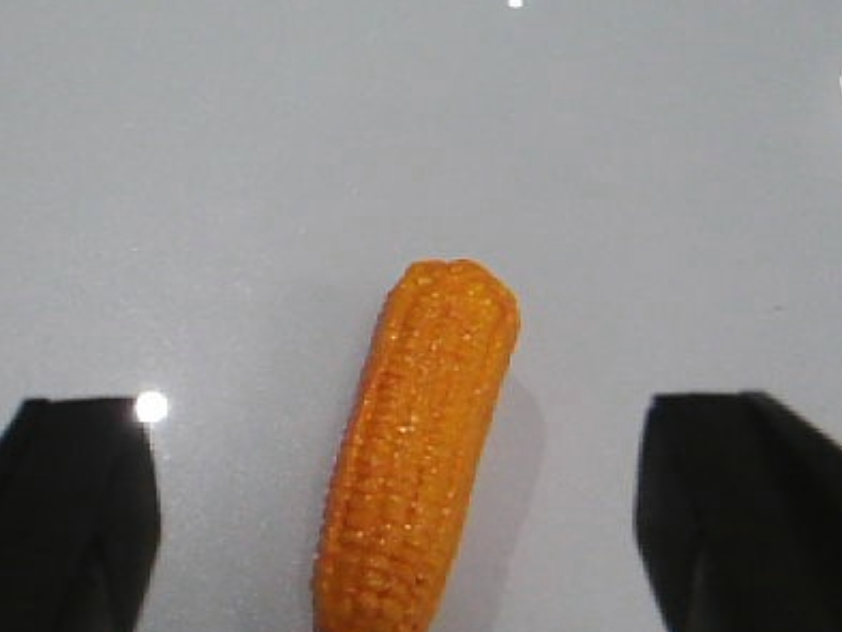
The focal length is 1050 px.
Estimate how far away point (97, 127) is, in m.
0.453
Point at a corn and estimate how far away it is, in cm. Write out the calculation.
Location: (446, 333)
Endpoints: (338, 454), (470, 491)
Size in the image = √((470 - 338)² + (491 - 454)²) = 137 px
Actual size ≈ 4.0 cm
Distance from the camera = focal length × actual size / size in the image = 1050 × 4.0 / 137 = 30.7 cm
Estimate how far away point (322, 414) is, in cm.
36.1
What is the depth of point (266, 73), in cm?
47.8
